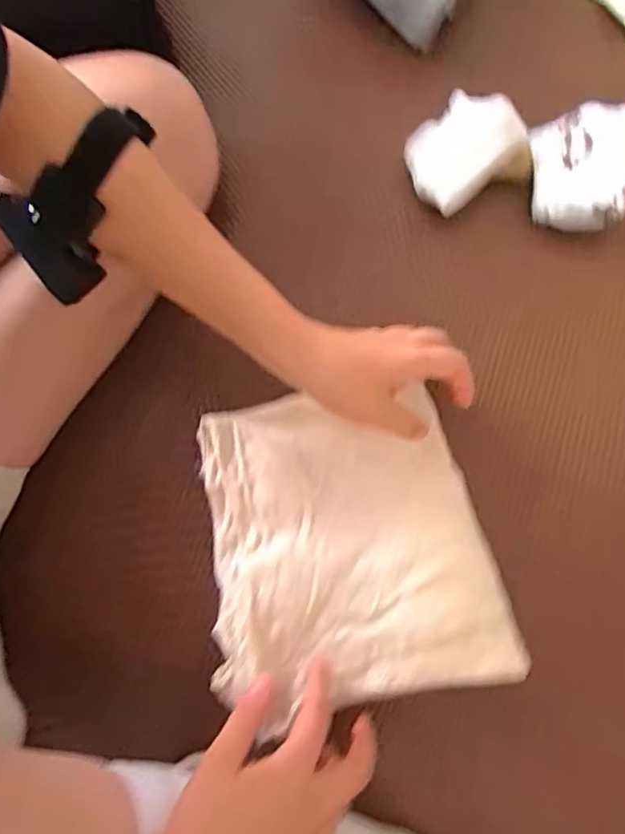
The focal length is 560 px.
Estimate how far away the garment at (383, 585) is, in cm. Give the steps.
Opposite edges: (300, 394), (375, 701)
True size ~ 22.3 cm
Size in pixels = sqrt((375 - 300)**2 + (701 - 394)**2) = 316 px
Distance = focal length * true size / size in pixels = 560 * 22.3 / 316 = 39.5 cm
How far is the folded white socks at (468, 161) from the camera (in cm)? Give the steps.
Opposite edges: (411, 182), (526, 125)
True size ~ 10.9 cm
Size in pixels = sqrt((526 - 411)**2 + (182 - 125)**2) = 128 px
Distance = focal length * true size / size in pixels = 560 * 10.9 / 128 = 47.7 cm
